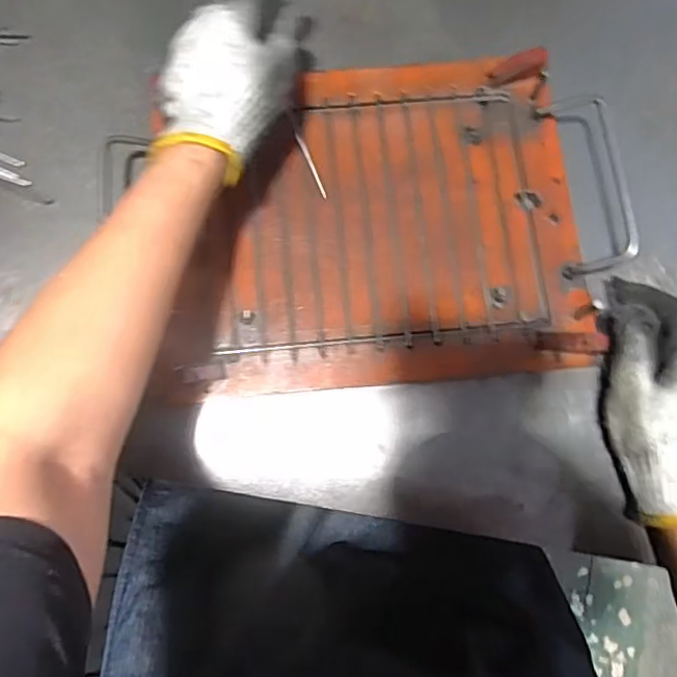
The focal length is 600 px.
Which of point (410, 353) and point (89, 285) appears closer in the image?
point (89, 285)

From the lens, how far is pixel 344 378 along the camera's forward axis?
420 millimetres

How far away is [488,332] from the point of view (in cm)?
43.0

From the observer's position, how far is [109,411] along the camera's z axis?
0.28 metres

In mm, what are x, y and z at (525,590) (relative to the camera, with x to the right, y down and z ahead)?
(153, 205, 508)

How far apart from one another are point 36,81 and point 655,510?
53.9 centimetres

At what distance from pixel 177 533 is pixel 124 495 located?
0.07 meters

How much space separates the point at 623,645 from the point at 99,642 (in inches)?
35.78

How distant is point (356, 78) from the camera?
46.0 cm

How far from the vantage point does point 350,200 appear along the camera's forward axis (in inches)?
17.31

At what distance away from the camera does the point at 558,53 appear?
48.3 centimetres

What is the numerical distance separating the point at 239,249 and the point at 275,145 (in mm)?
83

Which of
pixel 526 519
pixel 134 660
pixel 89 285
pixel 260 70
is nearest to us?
pixel 89 285

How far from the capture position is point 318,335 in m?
0.42

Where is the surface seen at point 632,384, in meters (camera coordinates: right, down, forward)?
(0.187, 0.029, 0.389)

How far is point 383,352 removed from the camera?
42.5cm

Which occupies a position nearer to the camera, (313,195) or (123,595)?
(313,195)

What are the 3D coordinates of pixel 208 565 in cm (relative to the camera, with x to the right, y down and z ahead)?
(-11.3, 19.6, 53.4)

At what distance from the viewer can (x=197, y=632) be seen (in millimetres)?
482

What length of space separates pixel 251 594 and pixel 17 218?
345 millimetres

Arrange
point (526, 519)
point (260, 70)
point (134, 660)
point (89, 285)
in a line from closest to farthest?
point (89, 285) < point (260, 70) < point (526, 519) < point (134, 660)

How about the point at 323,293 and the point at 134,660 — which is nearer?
the point at 323,293

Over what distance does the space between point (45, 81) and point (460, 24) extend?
340mm
